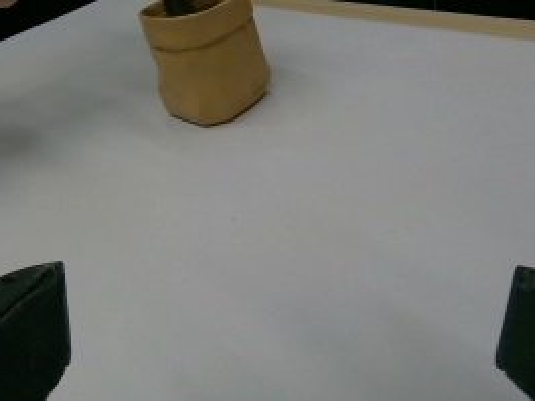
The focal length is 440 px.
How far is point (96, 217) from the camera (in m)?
0.27
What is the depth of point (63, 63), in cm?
48.3
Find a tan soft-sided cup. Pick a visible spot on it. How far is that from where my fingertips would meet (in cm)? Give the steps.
Where the fingertips would meet: pixel (273, 268), depth: about 11.2 cm
Tan soft-sided cup: pixel (205, 43), depth: about 28.4 cm
Ahead = object depth - fingertip depth = 28.4 - 11.2 = 17.2 cm
Right of the fingertips: about -3.0 cm
Down from the fingertips: about -13.5 cm
Distance = sqrt(ahead^2 + right^2 + down^2) = sqrt(17.2^2 + (-3.0)^2 + (-13.5)^2) = 22.1 cm
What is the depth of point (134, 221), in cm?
26.0
